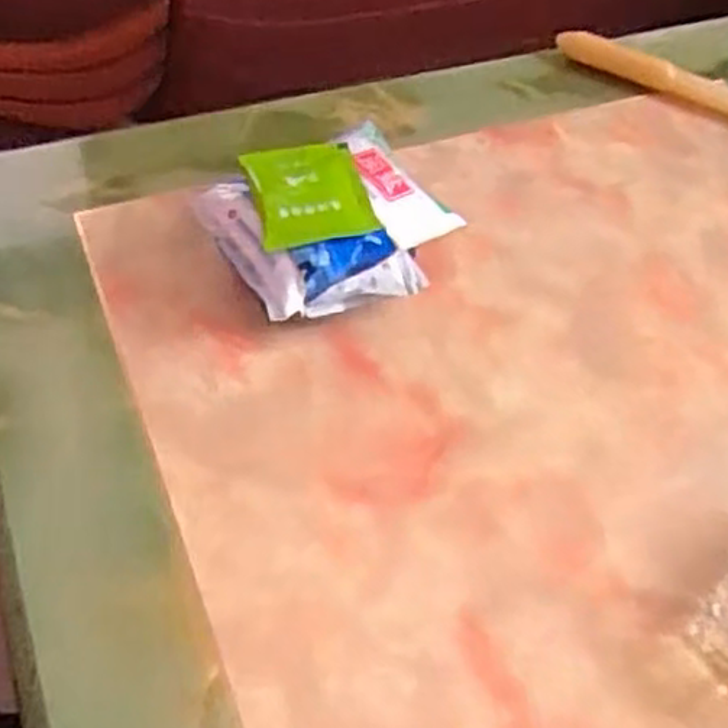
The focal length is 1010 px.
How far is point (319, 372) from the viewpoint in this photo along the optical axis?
674mm

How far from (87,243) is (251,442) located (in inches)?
7.97

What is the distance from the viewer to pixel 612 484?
2.142 feet

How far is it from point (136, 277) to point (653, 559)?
0.374m

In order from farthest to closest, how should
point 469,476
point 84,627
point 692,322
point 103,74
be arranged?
point 103,74, point 692,322, point 469,476, point 84,627

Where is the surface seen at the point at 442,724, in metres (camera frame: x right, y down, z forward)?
(0.039, 0.180, 0.555)

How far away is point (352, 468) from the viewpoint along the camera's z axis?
63.8 centimetres

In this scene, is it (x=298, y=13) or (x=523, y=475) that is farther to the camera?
(x=298, y=13)

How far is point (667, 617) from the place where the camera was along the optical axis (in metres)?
0.606

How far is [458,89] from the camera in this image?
2.838 ft

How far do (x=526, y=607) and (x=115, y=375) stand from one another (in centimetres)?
27.9

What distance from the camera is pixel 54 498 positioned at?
60.0cm

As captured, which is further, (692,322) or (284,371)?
(692,322)

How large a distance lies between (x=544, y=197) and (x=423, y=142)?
113 millimetres

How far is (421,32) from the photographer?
127.3cm

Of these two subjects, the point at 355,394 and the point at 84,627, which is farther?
the point at 355,394

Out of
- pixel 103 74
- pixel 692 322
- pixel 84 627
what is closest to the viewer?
pixel 84 627

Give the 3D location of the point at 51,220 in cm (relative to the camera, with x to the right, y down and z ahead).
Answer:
(-23.2, -10.6, 72.7)

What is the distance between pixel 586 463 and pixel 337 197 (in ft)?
0.764

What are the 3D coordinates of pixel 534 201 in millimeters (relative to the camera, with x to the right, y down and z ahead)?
(135, -130, 797)

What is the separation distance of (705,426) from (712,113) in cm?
34.6

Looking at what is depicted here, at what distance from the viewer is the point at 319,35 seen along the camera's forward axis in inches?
47.47

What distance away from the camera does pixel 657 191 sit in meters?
0.820
